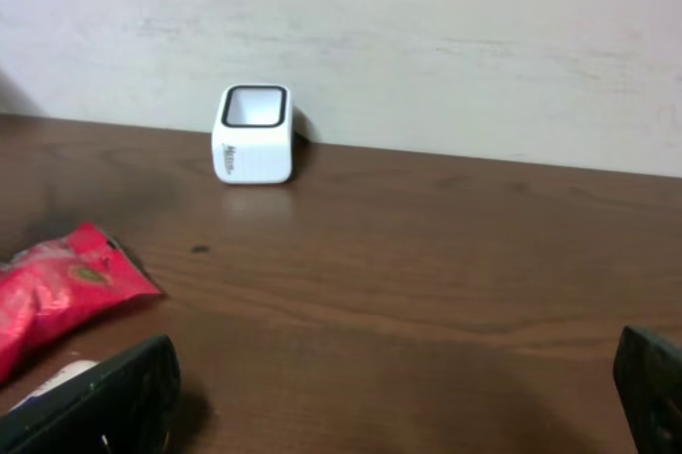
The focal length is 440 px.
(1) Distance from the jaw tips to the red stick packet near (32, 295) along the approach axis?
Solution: 6.2 inches.
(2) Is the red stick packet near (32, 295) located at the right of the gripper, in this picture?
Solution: No.
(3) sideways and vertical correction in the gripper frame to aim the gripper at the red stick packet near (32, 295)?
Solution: Left: 9.2 inches, down: 3.7 inches.
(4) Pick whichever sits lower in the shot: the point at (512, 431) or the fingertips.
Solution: The point at (512, 431).
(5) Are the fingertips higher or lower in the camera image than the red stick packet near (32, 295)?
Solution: Lower.
